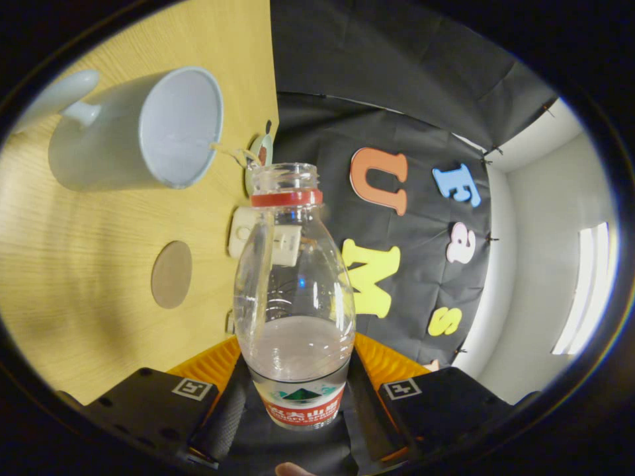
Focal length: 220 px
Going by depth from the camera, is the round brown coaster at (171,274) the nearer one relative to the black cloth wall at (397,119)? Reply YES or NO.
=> YES
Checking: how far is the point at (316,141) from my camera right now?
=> ~0.874 meters
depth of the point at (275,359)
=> ~0.083 meters
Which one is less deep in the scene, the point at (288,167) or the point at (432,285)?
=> the point at (288,167)
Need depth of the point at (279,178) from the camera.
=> ~0.089 meters
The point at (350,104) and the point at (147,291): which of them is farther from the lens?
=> the point at (350,104)
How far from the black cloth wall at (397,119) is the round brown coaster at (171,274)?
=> ~1.283 meters
